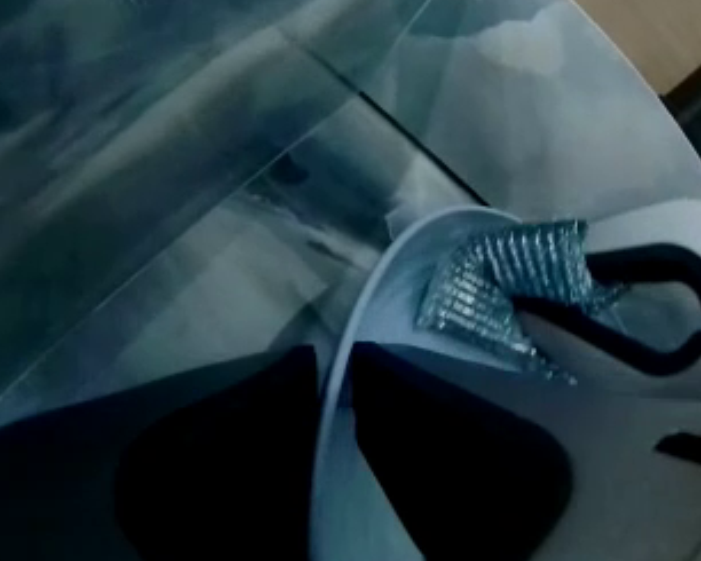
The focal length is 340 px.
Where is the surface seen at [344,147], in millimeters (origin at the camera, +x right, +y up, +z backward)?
(-3, 72, -177)

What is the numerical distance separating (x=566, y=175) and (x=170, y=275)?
0.725 ft

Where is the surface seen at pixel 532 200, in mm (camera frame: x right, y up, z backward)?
(122, 48, -214)

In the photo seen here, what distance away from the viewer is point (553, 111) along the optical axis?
0.167 metres

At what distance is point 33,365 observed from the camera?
0.236 ft

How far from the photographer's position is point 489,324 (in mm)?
160

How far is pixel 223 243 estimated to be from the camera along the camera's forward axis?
4.61 inches

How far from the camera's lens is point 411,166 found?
0.686 feet

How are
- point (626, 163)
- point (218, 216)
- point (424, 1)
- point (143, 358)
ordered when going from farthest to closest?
point (626, 163), point (424, 1), point (218, 216), point (143, 358)

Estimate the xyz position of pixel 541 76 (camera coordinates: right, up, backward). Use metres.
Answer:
(0.109, 0.106, -0.156)

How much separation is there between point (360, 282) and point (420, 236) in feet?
0.103

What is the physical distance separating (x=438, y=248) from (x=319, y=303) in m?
0.059

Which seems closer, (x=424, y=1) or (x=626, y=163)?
(x=424, y=1)

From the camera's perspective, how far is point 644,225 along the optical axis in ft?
0.408

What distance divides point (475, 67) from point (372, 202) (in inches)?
3.96

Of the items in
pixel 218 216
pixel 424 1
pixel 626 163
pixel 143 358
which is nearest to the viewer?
pixel 143 358

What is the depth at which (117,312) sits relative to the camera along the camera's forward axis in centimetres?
9.0

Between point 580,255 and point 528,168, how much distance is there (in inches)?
3.40

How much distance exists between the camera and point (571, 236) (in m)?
0.139

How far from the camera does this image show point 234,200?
0.125 m

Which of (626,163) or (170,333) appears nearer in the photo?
(170,333)

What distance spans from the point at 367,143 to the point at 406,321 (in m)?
0.109

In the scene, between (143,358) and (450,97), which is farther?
(450,97)
